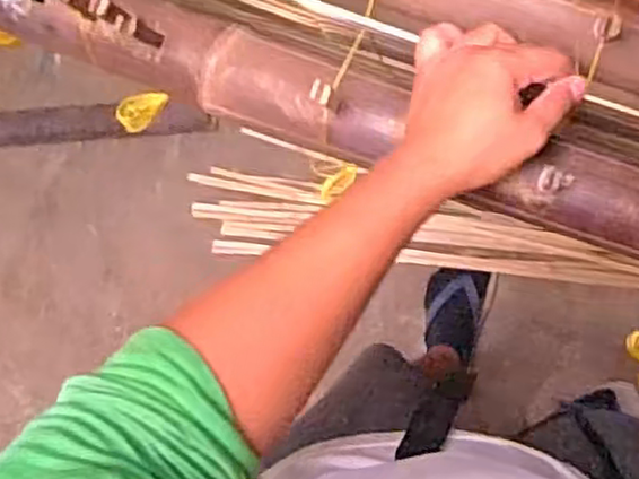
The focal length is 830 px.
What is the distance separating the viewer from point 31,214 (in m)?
1.668

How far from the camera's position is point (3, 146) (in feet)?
5.421

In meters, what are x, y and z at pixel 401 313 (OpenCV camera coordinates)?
(0.147, 0.131, 1.468)

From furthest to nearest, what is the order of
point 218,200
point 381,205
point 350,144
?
point 218,200
point 350,144
point 381,205

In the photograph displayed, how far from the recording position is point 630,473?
138.2cm

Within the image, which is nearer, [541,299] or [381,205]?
[381,205]

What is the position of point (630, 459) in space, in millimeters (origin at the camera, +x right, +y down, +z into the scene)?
(538, 381, 1386)

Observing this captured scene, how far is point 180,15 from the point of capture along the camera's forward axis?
0.642 m

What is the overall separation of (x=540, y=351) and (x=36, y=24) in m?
1.060

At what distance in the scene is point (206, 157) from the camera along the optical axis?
1.609 m

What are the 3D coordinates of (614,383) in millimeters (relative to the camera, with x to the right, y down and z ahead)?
(519, 254, 1413)

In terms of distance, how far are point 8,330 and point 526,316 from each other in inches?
38.96

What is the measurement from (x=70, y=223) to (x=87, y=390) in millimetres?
1284

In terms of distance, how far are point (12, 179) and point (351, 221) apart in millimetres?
1333

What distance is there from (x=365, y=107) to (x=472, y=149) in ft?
0.398

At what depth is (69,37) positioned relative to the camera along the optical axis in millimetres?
651

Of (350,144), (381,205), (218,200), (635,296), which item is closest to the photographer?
(381,205)

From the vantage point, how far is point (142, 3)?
63.8cm

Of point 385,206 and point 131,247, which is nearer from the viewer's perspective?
point 385,206

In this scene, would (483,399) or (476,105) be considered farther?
(483,399)

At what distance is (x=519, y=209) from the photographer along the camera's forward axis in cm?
59.6

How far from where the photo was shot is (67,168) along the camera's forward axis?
1634 millimetres

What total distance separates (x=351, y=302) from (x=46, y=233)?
1.297 m
